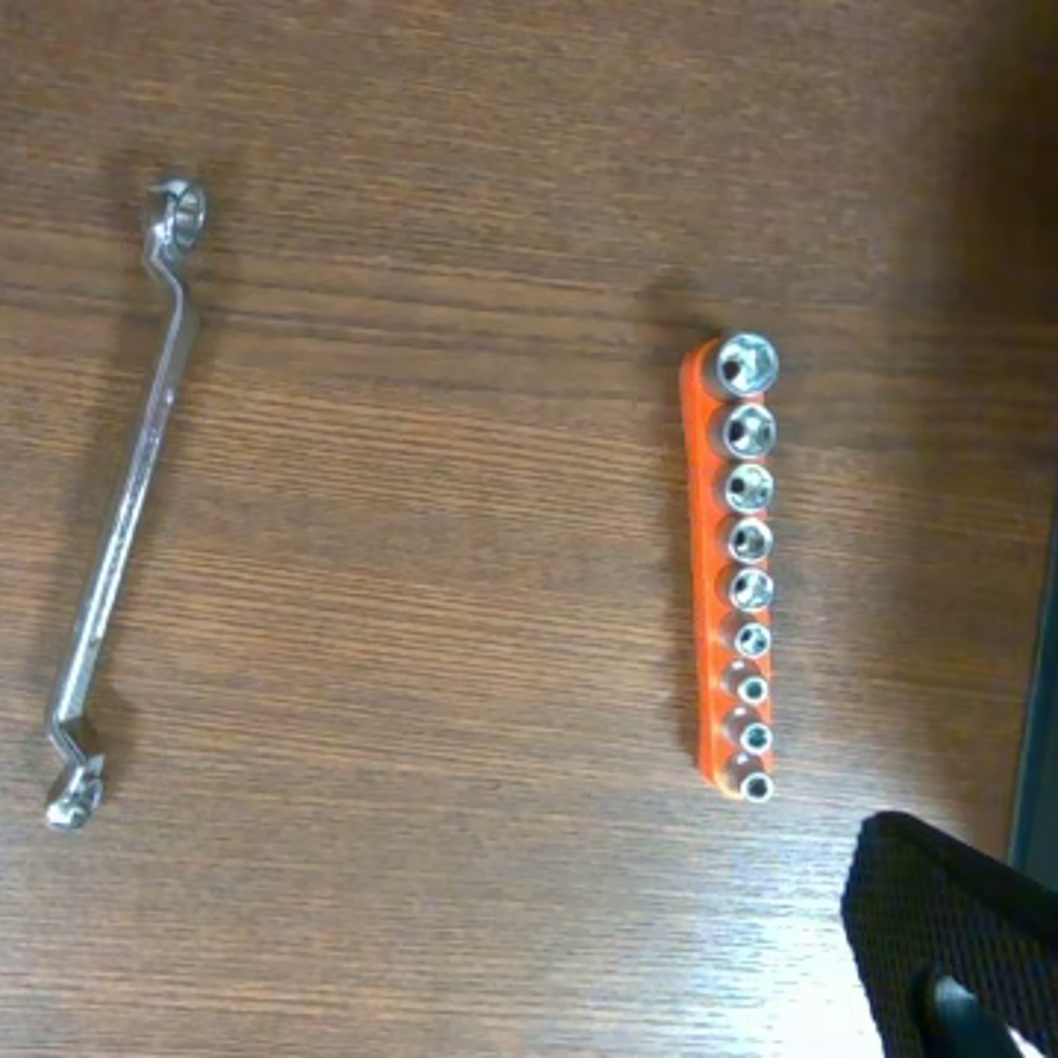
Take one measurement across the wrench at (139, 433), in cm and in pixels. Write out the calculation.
Real size ≈ 16.4 cm
Endpoints: (60, 830), (190, 181)
Apparent size = sqrt((190 - 60)^2 + (830 - 181)^2) = 662 px
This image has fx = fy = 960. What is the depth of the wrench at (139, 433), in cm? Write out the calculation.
Depth = focal length * real size / apparent size = 960 * 16.4 / 662 = 23.8 cm
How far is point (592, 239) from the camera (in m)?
0.251
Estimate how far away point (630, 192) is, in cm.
25.1
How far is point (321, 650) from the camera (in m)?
0.253
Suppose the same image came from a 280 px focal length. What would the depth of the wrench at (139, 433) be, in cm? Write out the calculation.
Depth = focal length * real size / apparent size = 280 * 16.4 / 662 = 6.9 cm
